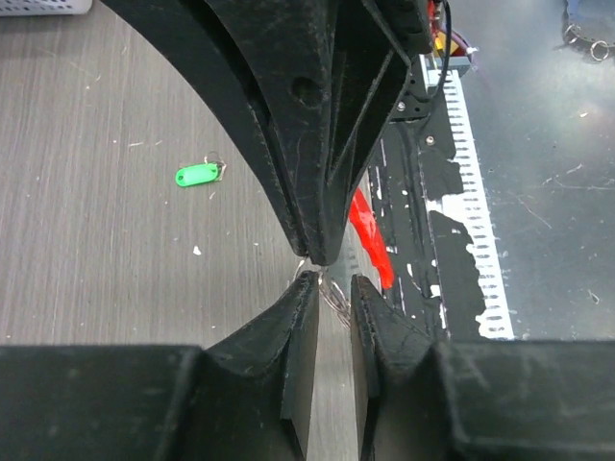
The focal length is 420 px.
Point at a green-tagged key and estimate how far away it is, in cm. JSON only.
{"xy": [202, 173], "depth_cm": 46.5}
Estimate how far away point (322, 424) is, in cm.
38.8
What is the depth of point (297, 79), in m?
0.096
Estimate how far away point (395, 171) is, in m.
0.475
